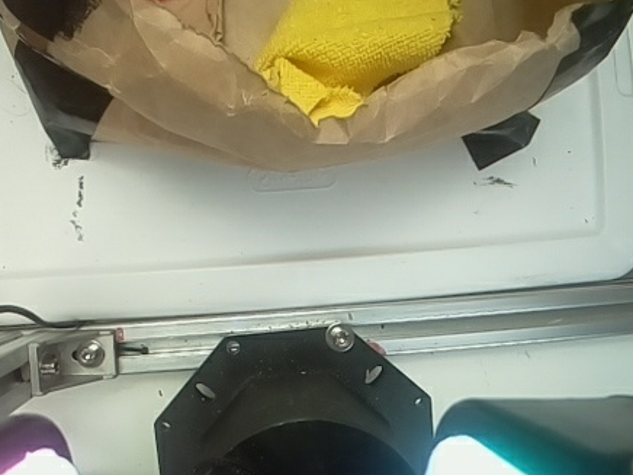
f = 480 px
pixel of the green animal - Not found.
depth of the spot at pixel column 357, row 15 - 265 millimeters.
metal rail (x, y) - column 373, row 333
